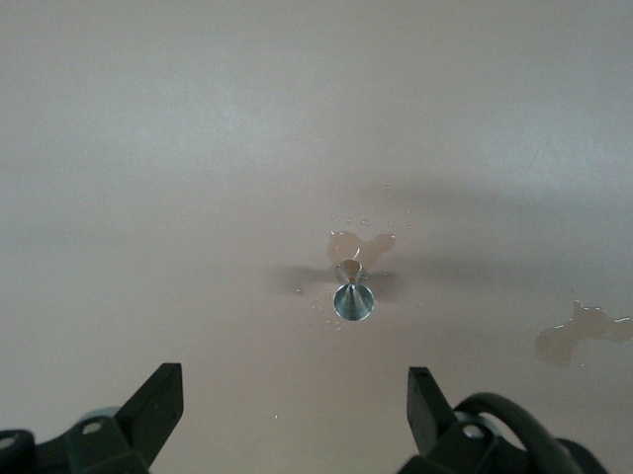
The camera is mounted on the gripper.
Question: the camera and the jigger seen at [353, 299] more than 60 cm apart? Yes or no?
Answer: No

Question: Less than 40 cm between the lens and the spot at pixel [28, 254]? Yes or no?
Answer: No

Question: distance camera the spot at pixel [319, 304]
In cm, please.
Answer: 57.6

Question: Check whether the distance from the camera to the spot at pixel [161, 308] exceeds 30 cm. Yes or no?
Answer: Yes

